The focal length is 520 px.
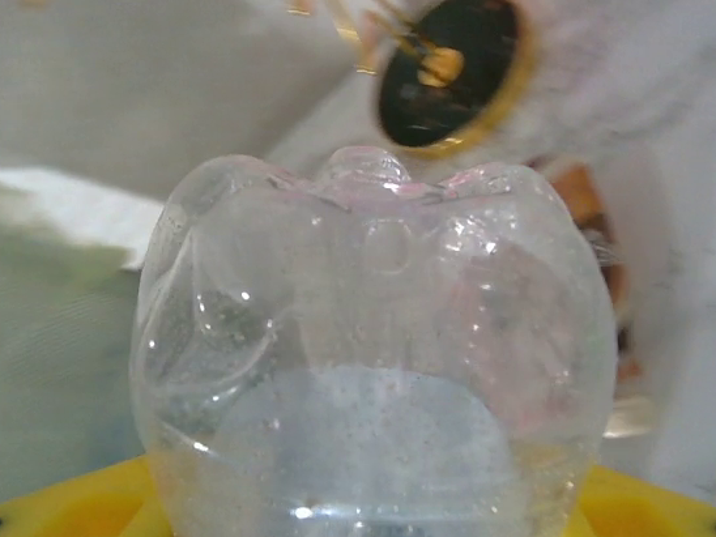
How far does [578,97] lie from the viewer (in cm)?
37.2

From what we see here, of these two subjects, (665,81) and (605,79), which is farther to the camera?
(605,79)

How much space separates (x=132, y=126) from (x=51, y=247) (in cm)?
27.8

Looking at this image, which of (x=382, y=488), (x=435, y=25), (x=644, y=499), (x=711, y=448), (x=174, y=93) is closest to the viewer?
(x=382, y=488)

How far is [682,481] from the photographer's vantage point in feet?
0.888

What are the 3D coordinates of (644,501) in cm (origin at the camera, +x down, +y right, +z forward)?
(3.1, 3.9, 6.9)

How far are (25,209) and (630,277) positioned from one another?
415mm

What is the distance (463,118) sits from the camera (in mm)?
415

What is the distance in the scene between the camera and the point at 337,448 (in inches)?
1.70

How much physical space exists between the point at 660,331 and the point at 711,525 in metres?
0.269

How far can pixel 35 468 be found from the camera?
337 millimetres

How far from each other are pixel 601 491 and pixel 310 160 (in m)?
0.534

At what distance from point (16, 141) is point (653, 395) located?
0.651 m

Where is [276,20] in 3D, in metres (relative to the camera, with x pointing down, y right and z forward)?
(-0.252, -0.083, 0.519)

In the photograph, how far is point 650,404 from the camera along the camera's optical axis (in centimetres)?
29.1

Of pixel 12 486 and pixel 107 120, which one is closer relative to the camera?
pixel 12 486

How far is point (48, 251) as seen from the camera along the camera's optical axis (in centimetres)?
35.4

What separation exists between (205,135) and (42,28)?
19.4 centimetres

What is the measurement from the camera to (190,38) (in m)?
0.514

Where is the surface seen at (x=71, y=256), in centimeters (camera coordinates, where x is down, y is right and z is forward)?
(-0.9, -20.9, 37.2)

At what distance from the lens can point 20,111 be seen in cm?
53.8

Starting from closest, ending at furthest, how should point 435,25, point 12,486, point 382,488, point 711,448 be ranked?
point 382,488 < point 711,448 < point 12,486 < point 435,25

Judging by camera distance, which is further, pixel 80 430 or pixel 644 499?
pixel 80 430
